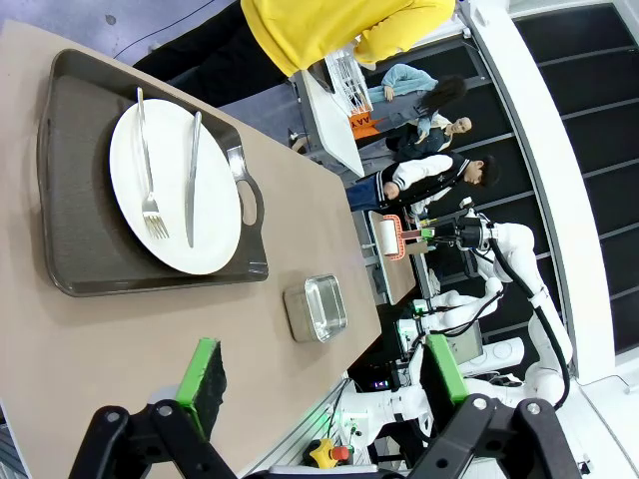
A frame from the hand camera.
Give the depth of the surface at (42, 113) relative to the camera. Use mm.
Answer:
287 millimeters
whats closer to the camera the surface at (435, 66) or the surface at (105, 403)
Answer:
The surface at (105, 403)
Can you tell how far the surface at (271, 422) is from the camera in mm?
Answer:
528 millimeters
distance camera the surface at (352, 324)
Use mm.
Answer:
1004 millimeters
